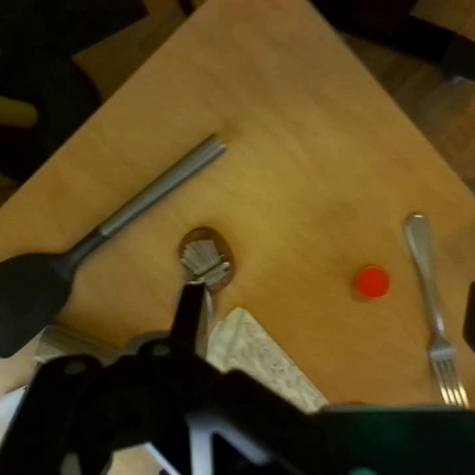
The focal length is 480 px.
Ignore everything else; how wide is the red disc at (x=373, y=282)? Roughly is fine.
4 centimeters

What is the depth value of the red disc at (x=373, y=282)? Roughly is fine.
49 centimeters

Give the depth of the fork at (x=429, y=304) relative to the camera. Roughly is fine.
49 centimeters

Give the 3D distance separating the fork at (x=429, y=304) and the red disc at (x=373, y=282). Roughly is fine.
6 centimeters

